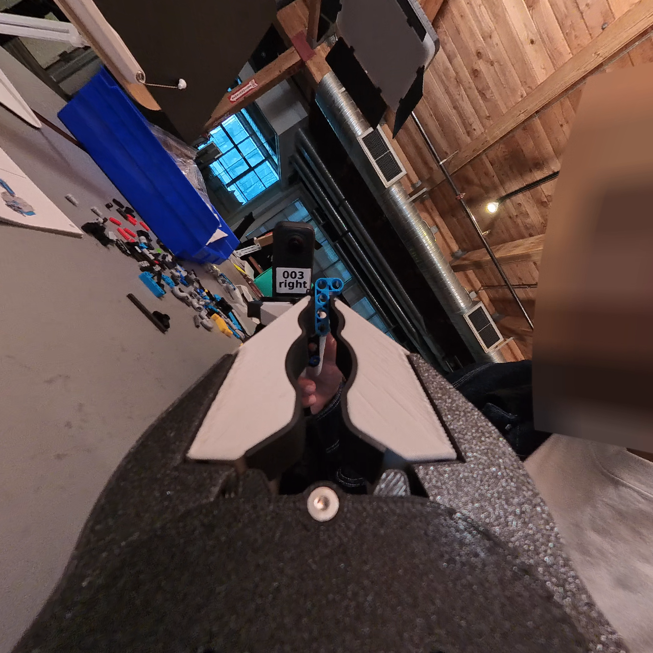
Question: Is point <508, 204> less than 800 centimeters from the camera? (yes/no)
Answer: yes

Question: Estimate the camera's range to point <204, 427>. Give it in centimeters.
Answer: 7.0 centimeters

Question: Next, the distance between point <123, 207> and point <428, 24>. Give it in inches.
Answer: 27.4 inches

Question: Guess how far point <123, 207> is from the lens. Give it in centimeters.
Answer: 41.5 centimeters

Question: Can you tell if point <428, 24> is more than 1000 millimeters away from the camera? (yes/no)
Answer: no

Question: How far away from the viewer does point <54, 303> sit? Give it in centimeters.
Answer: 17.7 centimeters

